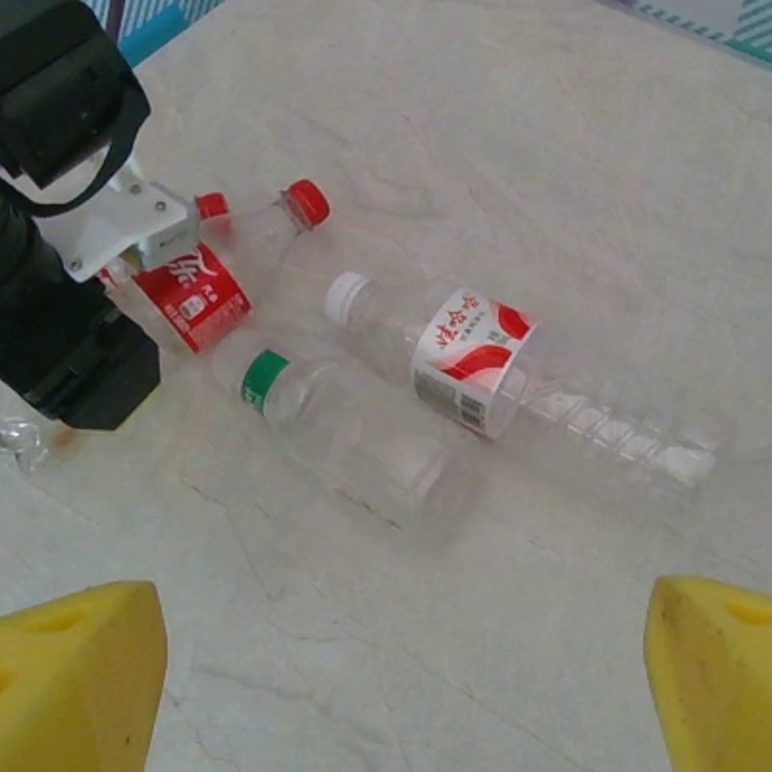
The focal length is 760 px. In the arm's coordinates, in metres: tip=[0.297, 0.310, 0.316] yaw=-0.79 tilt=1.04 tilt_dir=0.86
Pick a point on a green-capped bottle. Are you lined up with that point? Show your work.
Green-capped bottle: pixel (345, 428)
Spot straight below the gripper: (485, 770)
Offset right in the picture ≈ -0.059 m
Offset up in the picture ≈ 0.148 m
Picture right, in the arm's axes = (cos(yaw), sin(yaw)) = (cos(-0.79), sin(-0.79)) = (0.704, -0.710)
Picture up, in the arm's axes = (-sin(yaw), cos(yaw)) = (0.710, 0.704)
Move = offset right * picture right + offset up * picture up = -0.059 * (0.704, -0.710) + 0.148 * (0.710, 0.704) = (0.064, 0.146) m
Goal = tip + move = (0.297, 0.310) + (0.064, 0.146) = (0.361, 0.456) m
Length of the move = sqrt(0.064^2 + 0.146^2) = 0.159 m
Lined up (within 0.02 m)? 0.159 >= 0.02, so no
